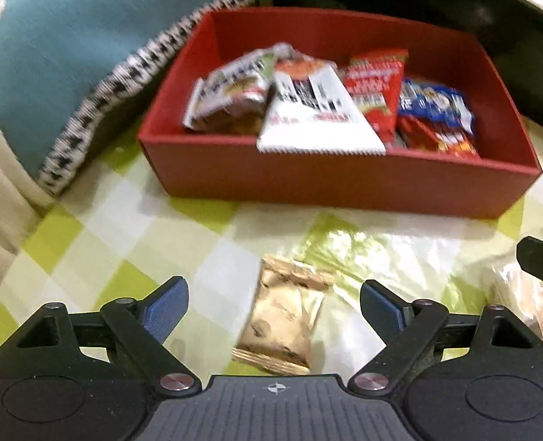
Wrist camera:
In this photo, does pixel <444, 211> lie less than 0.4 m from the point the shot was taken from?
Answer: yes
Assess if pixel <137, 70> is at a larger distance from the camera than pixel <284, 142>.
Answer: yes
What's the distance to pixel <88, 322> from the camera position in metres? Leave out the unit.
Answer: 0.086
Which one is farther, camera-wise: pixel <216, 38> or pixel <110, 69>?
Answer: pixel <216, 38>
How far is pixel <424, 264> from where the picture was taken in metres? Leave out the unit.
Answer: 0.227
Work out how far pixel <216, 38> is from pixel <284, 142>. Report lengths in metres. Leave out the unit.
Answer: 0.209
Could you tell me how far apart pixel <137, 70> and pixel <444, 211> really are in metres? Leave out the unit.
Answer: 0.268
